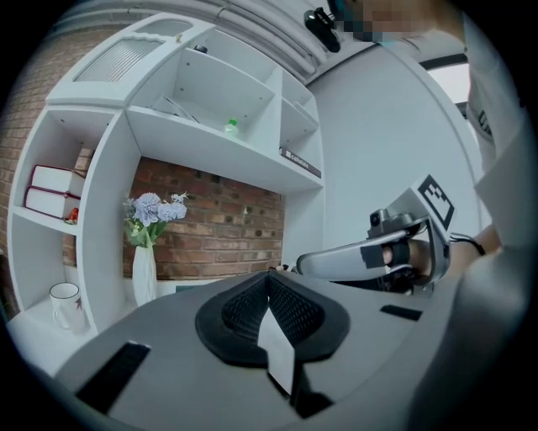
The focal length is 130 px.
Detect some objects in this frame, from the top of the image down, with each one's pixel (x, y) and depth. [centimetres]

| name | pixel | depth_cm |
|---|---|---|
| green plastic bottle | [231, 129] | 42.3 |
| black book | [285, 152] | 38.8 |

